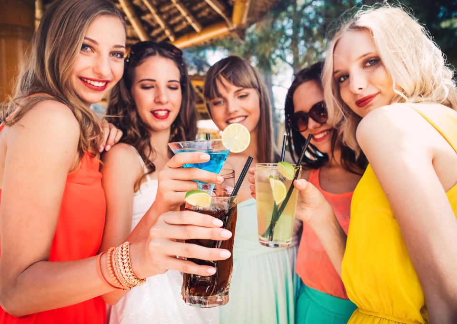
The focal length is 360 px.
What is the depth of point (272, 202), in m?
0.545
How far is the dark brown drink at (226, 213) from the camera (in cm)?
47.5
